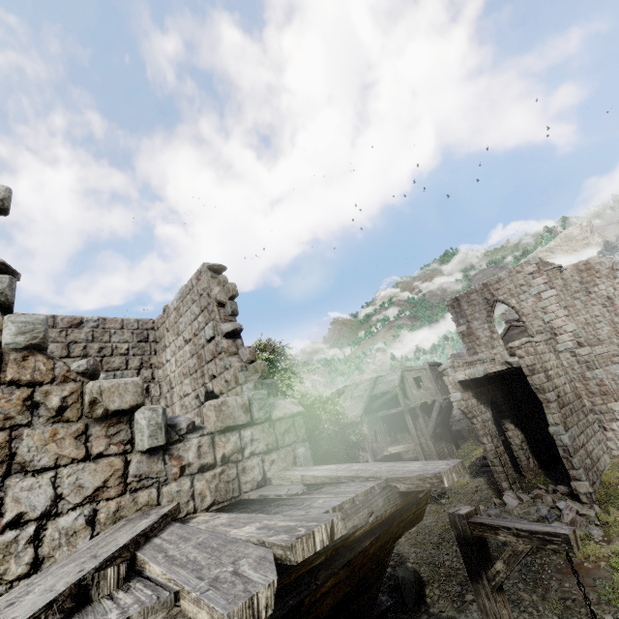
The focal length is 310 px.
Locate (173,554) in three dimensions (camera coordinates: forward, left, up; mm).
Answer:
(2145, 942, -1699)

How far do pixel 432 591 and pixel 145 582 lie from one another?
12745 millimetres

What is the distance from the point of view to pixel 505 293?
19156mm

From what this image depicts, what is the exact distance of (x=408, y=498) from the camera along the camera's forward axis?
3.10 meters

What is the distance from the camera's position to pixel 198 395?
730 cm

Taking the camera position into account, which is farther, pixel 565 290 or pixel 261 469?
pixel 565 290

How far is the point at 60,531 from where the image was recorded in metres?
2.87

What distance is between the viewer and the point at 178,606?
1.66 metres

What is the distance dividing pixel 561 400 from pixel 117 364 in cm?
1813

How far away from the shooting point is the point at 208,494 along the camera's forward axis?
149 inches

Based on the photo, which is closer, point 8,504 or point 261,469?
point 8,504

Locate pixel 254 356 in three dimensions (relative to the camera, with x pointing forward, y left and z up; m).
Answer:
(6.45, 1.14, -0.98)

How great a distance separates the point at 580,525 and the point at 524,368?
5920 mm

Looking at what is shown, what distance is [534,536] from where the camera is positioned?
368 cm

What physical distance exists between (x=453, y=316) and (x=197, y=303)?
18944mm

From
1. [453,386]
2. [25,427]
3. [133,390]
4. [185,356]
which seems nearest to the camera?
[25,427]

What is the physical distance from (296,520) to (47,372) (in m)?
3.00

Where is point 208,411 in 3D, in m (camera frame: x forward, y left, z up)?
(4.22, 1.38, -1.39)

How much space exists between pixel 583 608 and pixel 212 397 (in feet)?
35.5

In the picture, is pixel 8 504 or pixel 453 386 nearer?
pixel 8 504

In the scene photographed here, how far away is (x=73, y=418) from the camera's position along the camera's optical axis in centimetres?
326

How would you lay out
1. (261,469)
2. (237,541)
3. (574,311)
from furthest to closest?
(574,311), (261,469), (237,541)

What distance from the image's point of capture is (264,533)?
7.15 feet
